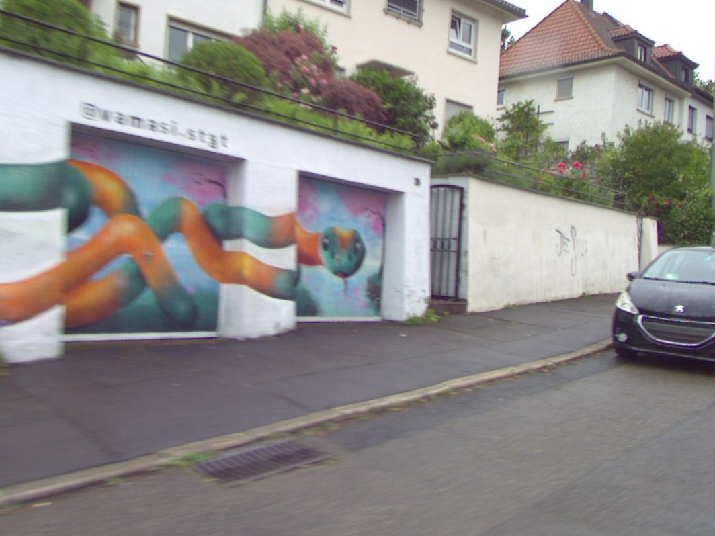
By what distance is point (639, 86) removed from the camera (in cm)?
3252

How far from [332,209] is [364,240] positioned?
85 centimetres

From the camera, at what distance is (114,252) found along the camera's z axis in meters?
7.08

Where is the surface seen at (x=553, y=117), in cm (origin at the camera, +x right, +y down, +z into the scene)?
(908, -683, 3304)

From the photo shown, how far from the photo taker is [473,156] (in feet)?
40.7

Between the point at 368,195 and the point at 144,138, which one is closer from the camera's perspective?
the point at 144,138

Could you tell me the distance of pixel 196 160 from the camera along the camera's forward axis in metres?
7.89

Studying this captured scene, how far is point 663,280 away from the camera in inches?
347

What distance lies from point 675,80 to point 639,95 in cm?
293

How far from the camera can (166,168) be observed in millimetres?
7569

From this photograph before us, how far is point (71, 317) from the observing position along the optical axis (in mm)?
6712

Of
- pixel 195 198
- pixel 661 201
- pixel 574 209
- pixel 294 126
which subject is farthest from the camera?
pixel 661 201

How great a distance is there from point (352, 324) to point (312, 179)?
206cm

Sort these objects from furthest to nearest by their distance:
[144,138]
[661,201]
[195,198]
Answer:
[661,201] > [195,198] > [144,138]

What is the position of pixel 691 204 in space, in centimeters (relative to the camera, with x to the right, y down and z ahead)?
(1051, -198, 2315)

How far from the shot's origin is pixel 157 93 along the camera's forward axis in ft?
23.3

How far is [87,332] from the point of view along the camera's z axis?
686cm

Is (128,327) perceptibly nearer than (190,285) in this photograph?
Yes

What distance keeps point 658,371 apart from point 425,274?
3665mm

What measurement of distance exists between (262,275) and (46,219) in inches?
112

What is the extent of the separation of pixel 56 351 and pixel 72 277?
3.01 ft

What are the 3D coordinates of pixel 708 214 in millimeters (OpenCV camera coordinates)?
(10788, -1634, 22666)
